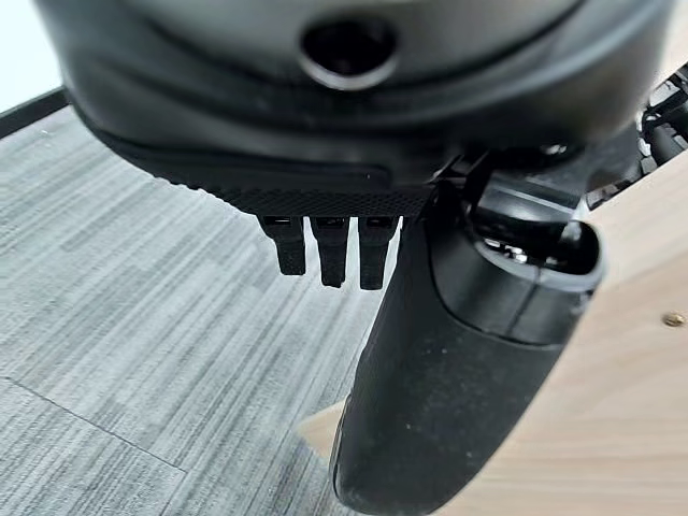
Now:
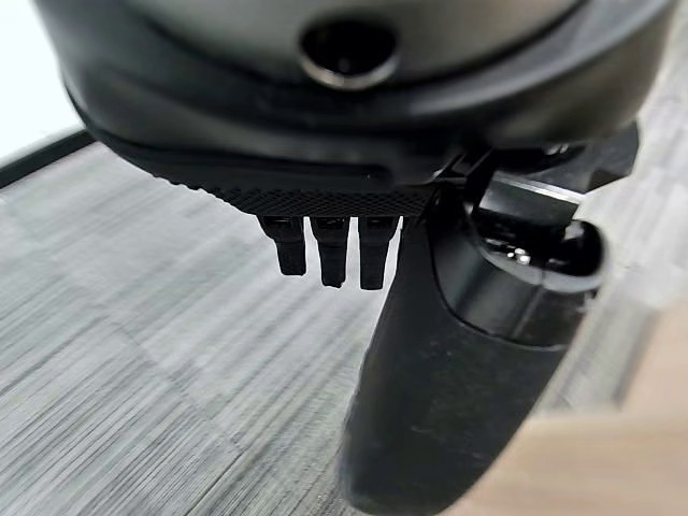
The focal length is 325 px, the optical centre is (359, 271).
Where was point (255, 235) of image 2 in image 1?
[134, 254]
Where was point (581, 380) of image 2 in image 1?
hidden
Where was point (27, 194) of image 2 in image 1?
out of view
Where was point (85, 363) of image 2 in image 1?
out of view
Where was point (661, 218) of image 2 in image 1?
hidden
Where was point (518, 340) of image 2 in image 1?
on the gripper
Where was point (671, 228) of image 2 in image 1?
hidden
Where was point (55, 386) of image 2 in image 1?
out of view
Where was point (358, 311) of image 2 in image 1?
[257, 310]
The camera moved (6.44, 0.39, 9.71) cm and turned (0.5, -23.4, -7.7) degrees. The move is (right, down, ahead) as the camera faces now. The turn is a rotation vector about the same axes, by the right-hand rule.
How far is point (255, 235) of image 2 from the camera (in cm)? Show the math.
In image 1: (134, 254)
Lens distortion: small
Without the rotation = (134, 254) rotated by (-0.5, 23.4, 7.7) degrees = (297, 242)
Parallax in x = 297 − 255 = 42 px
Pixels from centre = 297 − 359 = -62 px
Depth = (focal length × move right − pixels from centre × move ahead) / parallax = (325 × 6.44 − (-62) × 9.71) / 42 = (2093 − (-602.02)) / 42 = 2695.02 / 42 = 64.2 cm
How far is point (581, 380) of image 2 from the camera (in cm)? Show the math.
In image 1: hidden, so can't triangulate
Depth ≈ 60.3 cm
